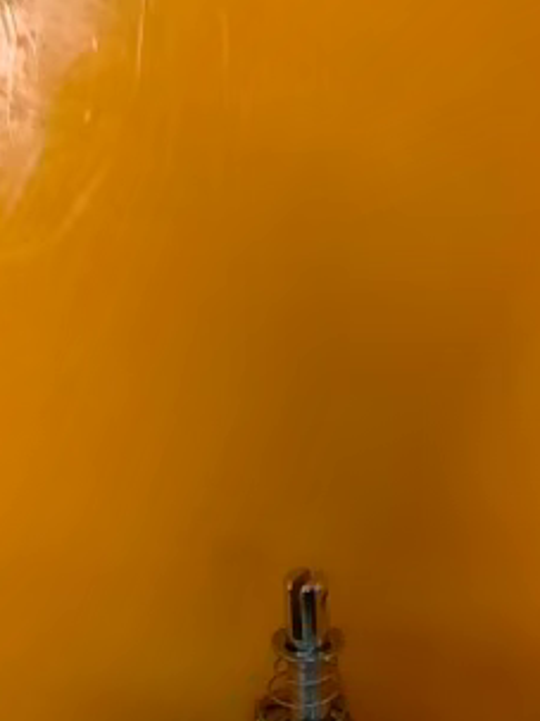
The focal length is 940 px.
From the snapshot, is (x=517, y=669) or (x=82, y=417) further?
(x=517, y=669)

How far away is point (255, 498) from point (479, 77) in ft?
0.209

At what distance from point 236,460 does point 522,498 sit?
44 millimetres

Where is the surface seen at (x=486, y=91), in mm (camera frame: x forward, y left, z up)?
(122, -28, 35)

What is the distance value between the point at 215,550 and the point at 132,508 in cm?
1.3

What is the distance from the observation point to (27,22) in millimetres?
110

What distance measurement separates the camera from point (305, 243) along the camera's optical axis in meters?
0.122

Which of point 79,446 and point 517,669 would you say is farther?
point 517,669

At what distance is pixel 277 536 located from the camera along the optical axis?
0.431 feet

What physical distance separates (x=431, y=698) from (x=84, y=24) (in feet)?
0.354

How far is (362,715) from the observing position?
14.1 cm

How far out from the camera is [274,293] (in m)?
0.123

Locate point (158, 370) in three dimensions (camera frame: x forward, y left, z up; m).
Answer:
(0.123, 0.015, -0.001)

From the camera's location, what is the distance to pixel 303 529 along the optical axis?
13.2 cm

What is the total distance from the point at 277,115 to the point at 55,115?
27 mm

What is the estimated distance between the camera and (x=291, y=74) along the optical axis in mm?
117

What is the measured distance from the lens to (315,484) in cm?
13.1

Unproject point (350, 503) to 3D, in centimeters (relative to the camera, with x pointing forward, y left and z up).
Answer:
(13.2, -1.1, -2.0)

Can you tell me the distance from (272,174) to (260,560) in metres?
0.053

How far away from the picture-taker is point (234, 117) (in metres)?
0.117

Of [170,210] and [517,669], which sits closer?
[170,210]
